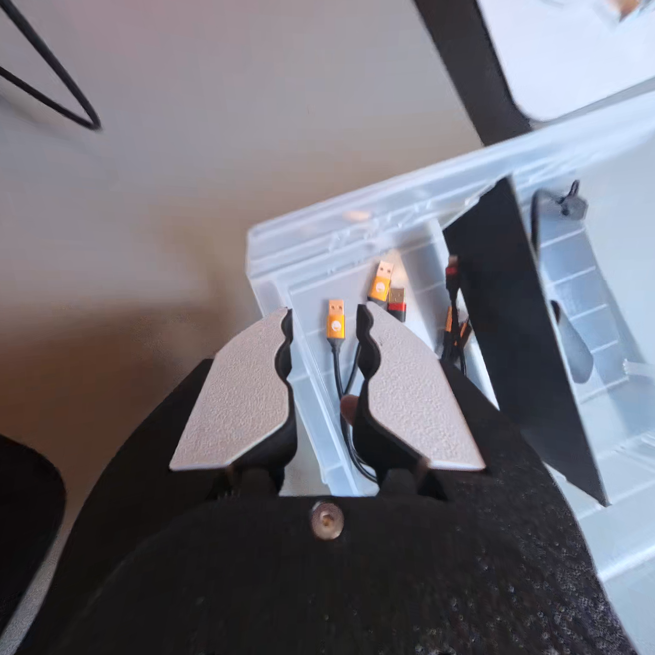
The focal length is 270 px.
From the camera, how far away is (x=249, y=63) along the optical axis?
0.208 meters

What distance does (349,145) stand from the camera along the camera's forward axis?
21.9cm

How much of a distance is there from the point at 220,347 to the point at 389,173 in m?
0.195

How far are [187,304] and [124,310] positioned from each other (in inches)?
1.80

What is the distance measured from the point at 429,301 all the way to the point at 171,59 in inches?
10.55

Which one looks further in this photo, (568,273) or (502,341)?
(568,273)

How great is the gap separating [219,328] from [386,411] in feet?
0.571

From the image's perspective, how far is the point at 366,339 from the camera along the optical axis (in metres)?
0.103

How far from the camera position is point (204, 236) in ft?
0.694

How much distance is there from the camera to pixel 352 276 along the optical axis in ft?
0.730

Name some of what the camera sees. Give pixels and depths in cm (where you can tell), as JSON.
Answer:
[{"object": "orange USB plug", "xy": [336, 324], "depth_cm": 21.3}, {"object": "red-and-black plug", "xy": [396, 303], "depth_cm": 22.2}, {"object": "clear tray", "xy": [319, 227]}]

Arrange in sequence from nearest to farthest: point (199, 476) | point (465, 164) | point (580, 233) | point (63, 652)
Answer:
point (63, 652), point (199, 476), point (465, 164), point (580, 233)

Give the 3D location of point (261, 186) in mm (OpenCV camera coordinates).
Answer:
(-52, -109, 214)

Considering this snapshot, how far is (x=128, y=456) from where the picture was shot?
64mm

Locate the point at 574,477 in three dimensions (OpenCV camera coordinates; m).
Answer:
(0.154, 0.093, 0.171)

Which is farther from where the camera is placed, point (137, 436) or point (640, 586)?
point (640, 586)

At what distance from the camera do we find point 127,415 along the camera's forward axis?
0.690 feet

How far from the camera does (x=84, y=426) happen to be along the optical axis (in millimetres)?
207
